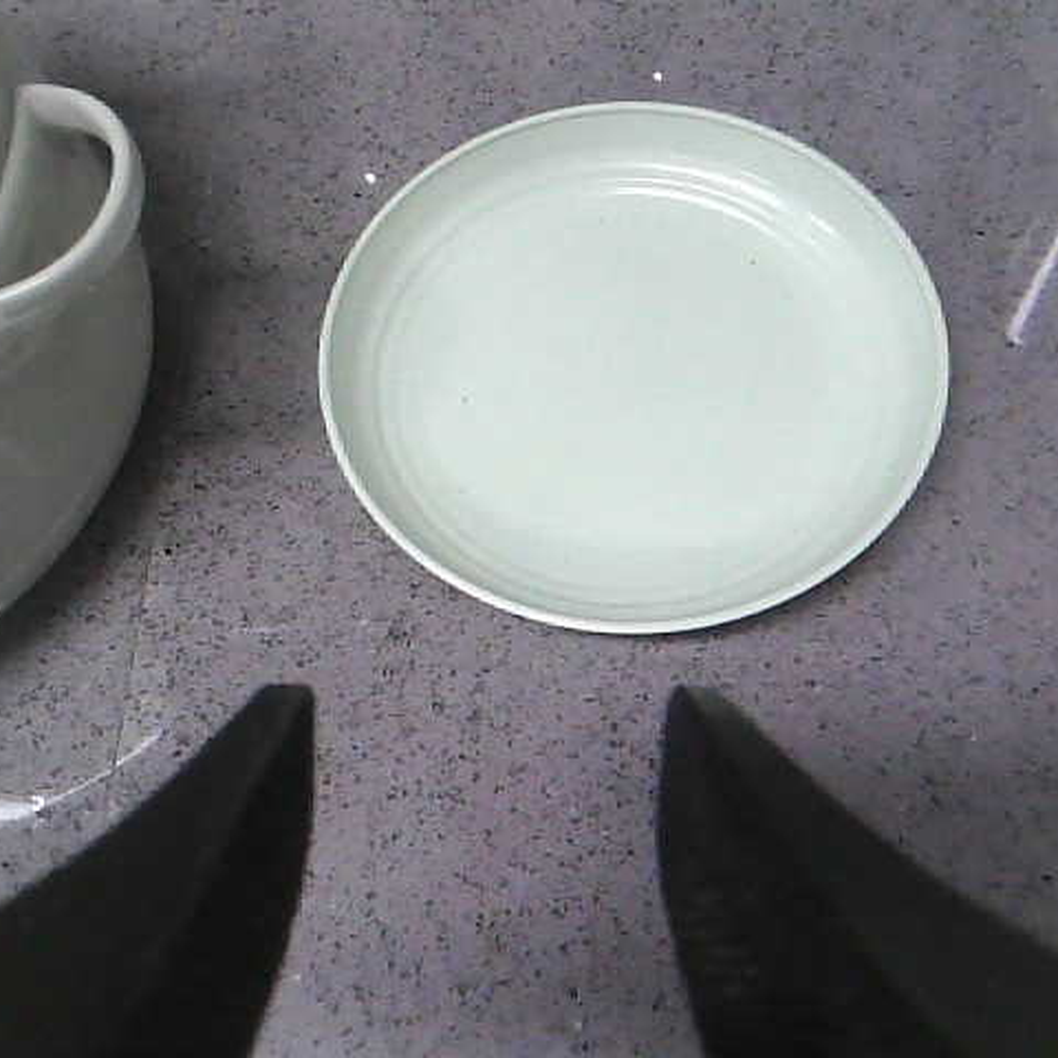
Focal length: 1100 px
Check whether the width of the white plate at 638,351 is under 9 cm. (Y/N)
N
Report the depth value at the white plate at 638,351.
~37.0 cm
